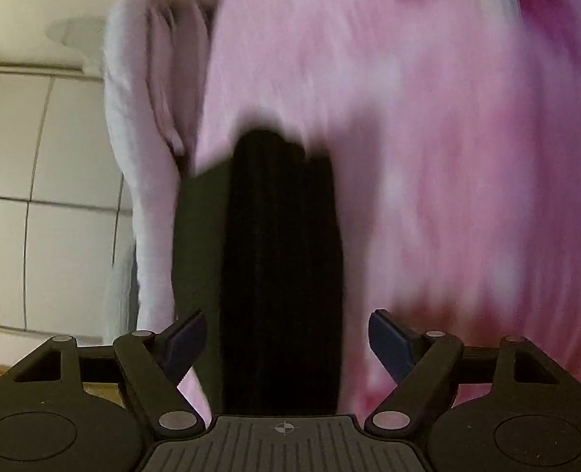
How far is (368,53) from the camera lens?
0.651 ft

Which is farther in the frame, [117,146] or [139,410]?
[117,146]

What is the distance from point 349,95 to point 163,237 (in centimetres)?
75.1

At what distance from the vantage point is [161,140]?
0.84 metres

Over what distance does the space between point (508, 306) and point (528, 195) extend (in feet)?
0.14

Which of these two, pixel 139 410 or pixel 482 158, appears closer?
pixel 139 410

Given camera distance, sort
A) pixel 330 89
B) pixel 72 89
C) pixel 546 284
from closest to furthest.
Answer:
pixel 546 284, pixel 330 89, pixel 72 89

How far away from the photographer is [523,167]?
110mm

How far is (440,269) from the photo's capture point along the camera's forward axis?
0.14 meters

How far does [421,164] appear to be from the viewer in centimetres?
15.7

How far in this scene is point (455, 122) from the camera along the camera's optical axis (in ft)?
0.45

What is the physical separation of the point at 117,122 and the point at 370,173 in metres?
0.81

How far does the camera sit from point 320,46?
0.27 m

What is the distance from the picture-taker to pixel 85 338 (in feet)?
7.00

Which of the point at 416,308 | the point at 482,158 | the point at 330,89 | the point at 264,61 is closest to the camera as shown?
the point at 482,158

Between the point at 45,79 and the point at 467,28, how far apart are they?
8.486 feet

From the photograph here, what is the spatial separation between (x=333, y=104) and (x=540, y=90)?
0.499ft

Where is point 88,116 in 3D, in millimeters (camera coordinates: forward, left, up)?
(2027, 1336, 785)

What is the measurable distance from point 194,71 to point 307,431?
97.4 centimetres

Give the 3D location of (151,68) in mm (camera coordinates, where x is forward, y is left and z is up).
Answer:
(815, 359, 432)

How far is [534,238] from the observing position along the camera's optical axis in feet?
0.36

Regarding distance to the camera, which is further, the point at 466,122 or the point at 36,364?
the point at 466,122

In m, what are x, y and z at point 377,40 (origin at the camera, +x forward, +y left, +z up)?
(0.189, -0.052, 0.117)
